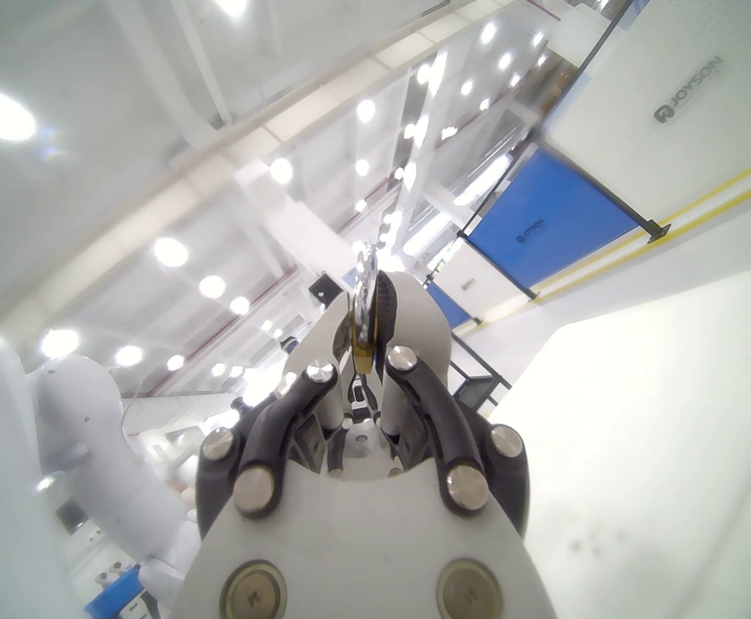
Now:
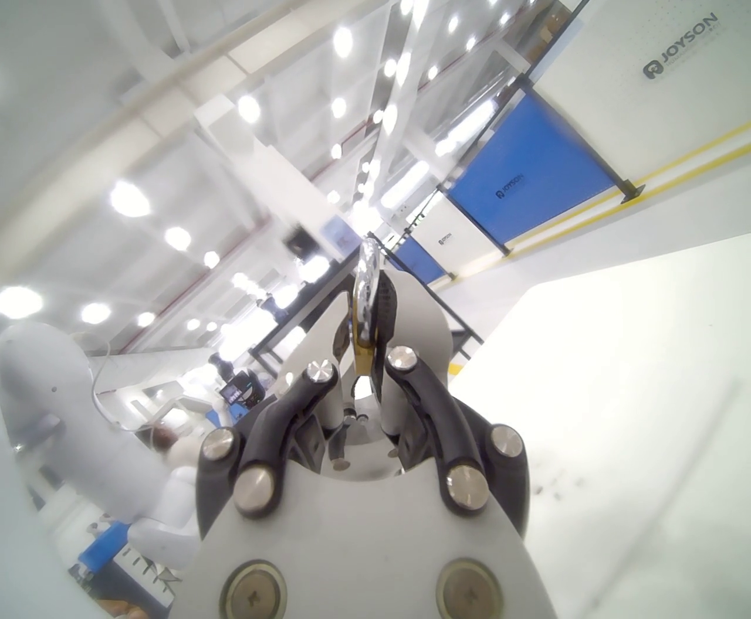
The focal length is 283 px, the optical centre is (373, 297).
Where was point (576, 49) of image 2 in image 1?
[584, 102]
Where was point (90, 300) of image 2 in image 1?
[125, 343]
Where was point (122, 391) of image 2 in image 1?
[145, 435]
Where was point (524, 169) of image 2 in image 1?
[544, 215]
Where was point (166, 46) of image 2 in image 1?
[211, 119]
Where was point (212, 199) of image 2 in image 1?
[245, 250]
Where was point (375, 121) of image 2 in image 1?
[397, 177]
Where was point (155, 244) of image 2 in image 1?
[190, 292]
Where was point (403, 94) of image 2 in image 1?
[422, 153]
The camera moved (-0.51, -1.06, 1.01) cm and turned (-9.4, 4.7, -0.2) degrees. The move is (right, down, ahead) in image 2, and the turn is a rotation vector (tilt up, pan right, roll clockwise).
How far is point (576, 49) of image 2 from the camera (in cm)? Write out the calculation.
In image 1: (584, 102)
Lens distortion: too large to triangulate
Depth by eye ≈ 150.2 cm
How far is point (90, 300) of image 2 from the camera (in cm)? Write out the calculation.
In image 1: (125, 343)
Lens distortion: too large to triangulate
Depth by eye ≈ 352.9 cm
